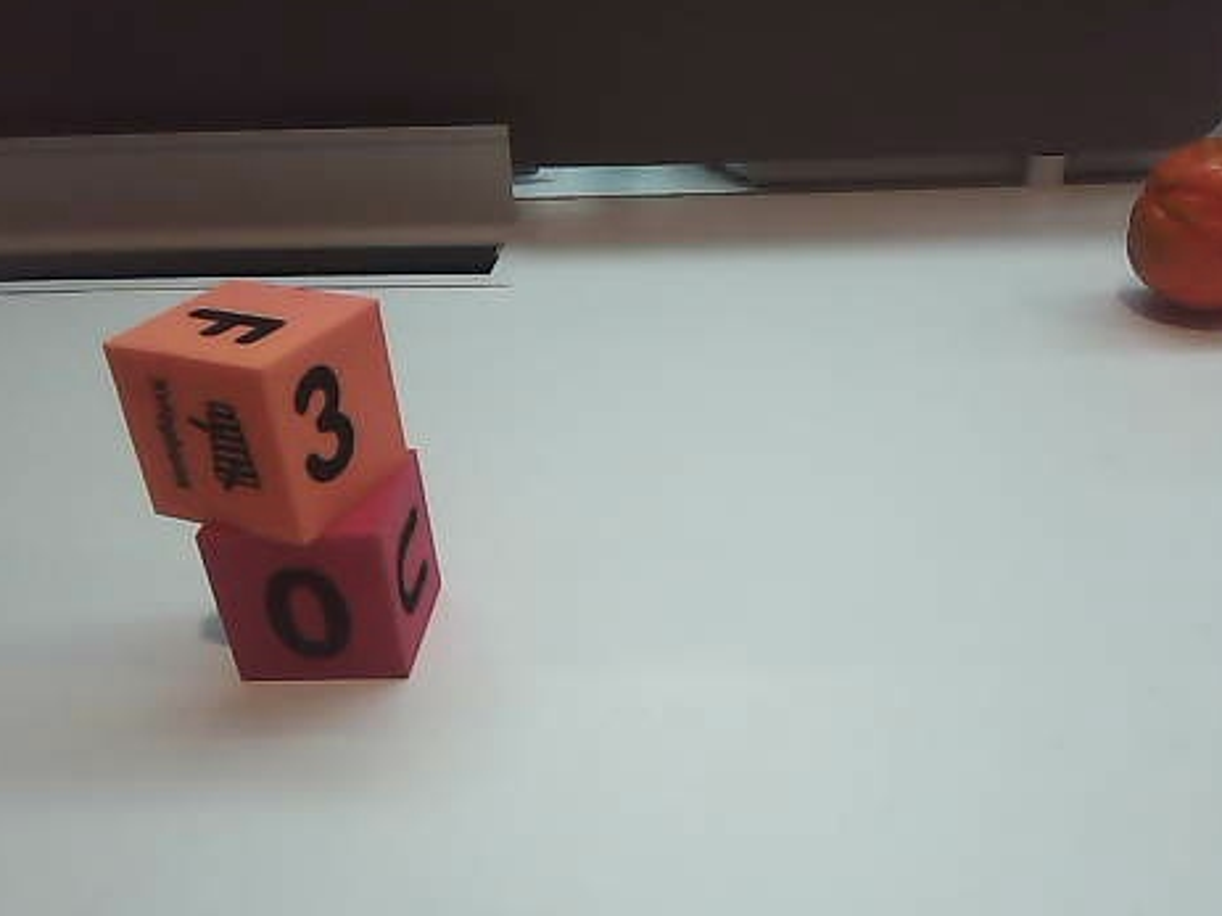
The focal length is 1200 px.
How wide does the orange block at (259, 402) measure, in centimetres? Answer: About 7.1 centimetres
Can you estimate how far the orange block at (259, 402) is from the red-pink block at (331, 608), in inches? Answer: About 2.6 inches
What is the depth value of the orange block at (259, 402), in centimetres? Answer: About 30.0 centimetres
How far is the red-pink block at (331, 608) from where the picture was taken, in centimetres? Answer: About 33.9 centimetres
